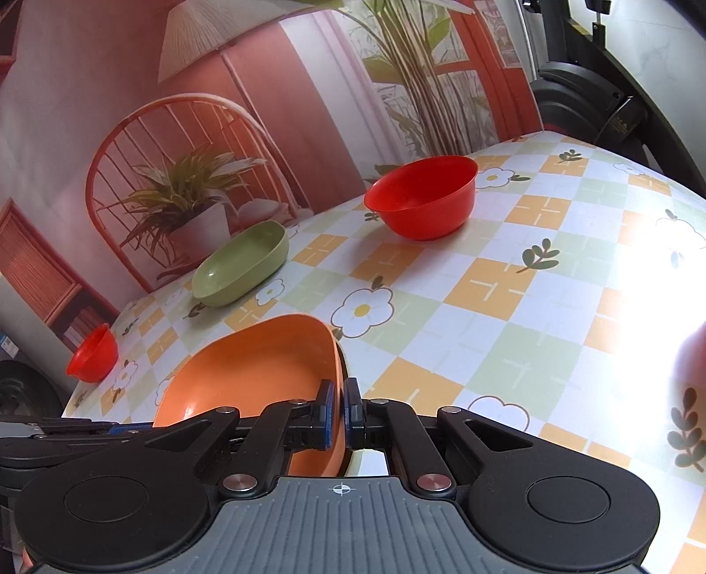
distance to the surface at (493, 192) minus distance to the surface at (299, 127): -0.200 meters
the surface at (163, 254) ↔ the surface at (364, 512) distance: 0.718 meters
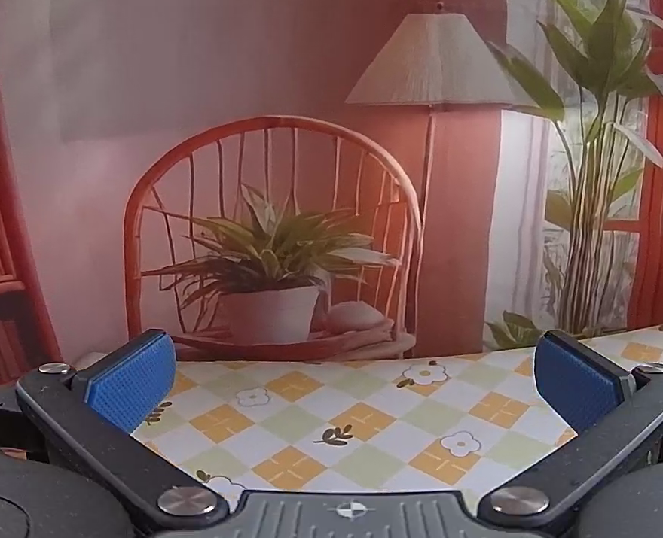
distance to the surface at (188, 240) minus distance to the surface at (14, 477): 0.665 meters
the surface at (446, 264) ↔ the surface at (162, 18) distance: 0.525 meters
